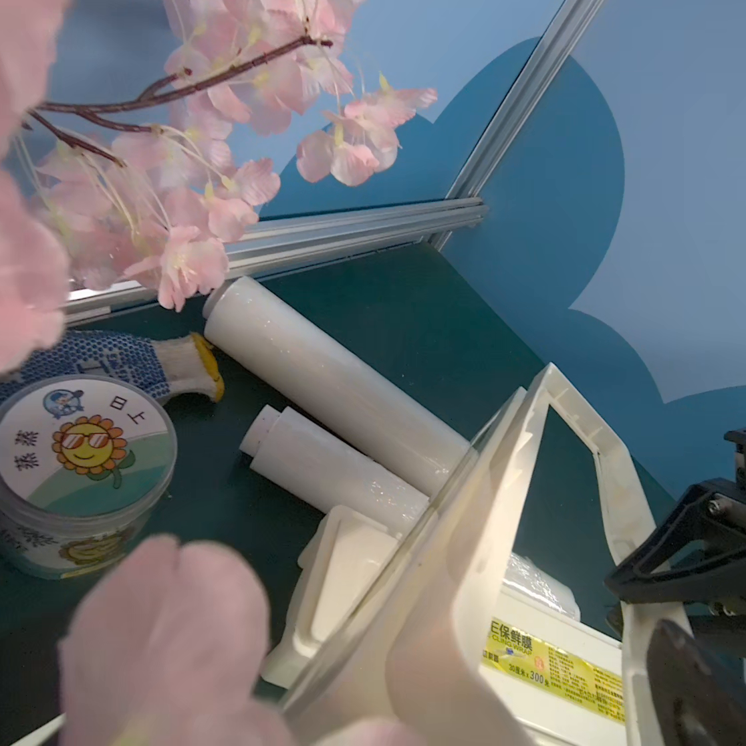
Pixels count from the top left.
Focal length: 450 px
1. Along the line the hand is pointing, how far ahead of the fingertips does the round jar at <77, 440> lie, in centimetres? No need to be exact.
13cm.
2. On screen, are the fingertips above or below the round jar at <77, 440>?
Below.
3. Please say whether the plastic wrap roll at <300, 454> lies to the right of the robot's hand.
No.
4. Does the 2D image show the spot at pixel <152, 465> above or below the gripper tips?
Above.
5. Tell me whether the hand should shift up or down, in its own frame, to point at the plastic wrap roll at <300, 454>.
Down.
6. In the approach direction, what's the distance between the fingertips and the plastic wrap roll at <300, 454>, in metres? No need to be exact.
0.21m.
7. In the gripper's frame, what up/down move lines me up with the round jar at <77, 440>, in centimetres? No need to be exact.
Down 4cm.
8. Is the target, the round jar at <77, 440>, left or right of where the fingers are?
Left.
